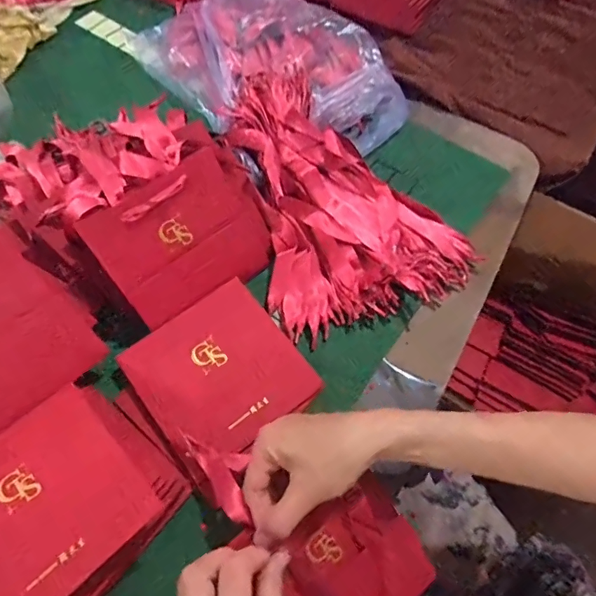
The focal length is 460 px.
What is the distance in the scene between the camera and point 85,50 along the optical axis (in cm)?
64.2

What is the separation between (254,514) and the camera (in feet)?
1.149

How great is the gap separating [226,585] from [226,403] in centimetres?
15.7

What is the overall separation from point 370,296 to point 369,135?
0.783 feet

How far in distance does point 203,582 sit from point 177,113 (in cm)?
44.7

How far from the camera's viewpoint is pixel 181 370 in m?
0.428

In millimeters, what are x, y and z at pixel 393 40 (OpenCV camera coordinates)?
(137, -371, 666)

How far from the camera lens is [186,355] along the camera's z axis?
434 mm

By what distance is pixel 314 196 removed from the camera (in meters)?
0.498

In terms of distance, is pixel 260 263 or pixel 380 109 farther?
pixel 380 109

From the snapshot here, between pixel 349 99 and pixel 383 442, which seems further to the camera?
pixel 349 99

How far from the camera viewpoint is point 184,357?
1.419 ft

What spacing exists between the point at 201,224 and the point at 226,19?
33.5 cm

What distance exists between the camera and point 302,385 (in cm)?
42.8

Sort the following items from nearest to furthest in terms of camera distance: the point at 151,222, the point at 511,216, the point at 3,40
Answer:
the point at 151,222 < the point at 511,216 < the point at 3,40

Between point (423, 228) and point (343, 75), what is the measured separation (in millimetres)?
225

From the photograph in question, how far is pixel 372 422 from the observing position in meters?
0.338

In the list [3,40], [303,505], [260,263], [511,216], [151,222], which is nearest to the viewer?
[303,505]

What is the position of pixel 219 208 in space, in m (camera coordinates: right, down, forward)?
(-0.076, -0.087, 0.448)

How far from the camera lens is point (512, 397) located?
0.695 meters

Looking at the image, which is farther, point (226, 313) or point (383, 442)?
point (226, 313)

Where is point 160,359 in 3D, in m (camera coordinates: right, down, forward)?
(-0.128, 0.057, 0.431)

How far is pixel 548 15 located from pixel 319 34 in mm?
403
